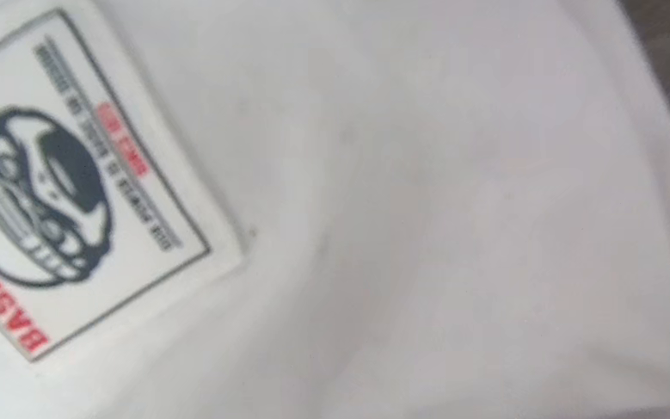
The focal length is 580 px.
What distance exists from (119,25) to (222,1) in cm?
1.4

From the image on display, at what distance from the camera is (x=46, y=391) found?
9.8cm

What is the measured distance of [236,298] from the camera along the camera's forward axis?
0.288 feet

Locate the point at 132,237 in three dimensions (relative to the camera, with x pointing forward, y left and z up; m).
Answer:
(0.088, 0.027, -0.004)

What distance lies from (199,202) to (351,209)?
2.1 cm

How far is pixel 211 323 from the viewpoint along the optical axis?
89 millimetres

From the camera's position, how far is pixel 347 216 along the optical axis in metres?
0.081

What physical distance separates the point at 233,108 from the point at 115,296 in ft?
0.104

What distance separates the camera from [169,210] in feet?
0.283

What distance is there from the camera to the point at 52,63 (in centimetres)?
8.6

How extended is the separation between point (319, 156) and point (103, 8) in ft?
0.104

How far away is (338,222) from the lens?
0.081 meters

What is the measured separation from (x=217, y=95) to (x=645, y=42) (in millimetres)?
55

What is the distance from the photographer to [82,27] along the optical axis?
0.277ft

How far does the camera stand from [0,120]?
8.9cm

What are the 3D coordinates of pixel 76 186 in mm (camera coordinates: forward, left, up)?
(88, 34, 2)

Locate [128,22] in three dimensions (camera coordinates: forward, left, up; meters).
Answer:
(0.083, 0.025, 0.022)
